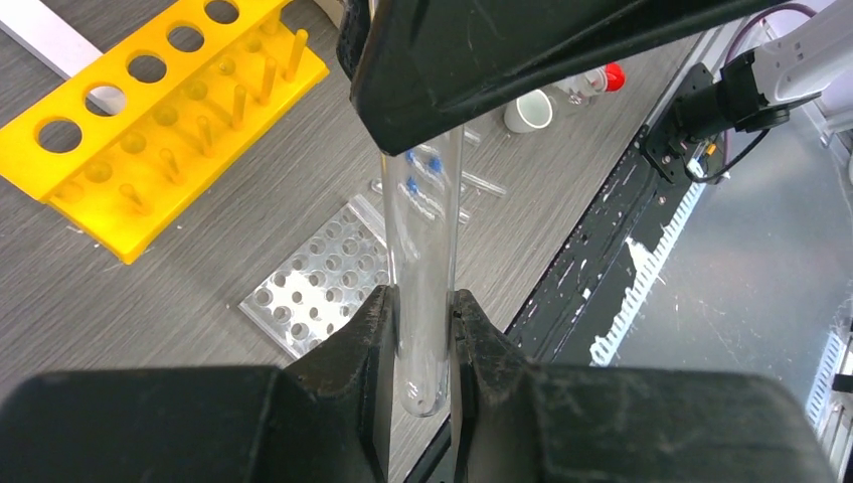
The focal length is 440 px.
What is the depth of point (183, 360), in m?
0.33
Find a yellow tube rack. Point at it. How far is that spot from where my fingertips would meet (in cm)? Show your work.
Where the fingertips would meet: pixel (418, 296), depth ≈ 14.9 cm
Yellow tube rack: pixel (152, 153), depth ≈ 32.9 cm
Forward = object depth - fingertip depth = 32.9 - 14.9 = 18.0 cm
Right of the fingertips ≈ -20.6 cm
Down from the fingertips ≈ -8.7 cm
Distance = √(forward² + right² + down²) = √(18.0² + (-20.6)² + (-8.7)²) = 28.7 cm
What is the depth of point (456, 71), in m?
0.07
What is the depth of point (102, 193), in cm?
31.2
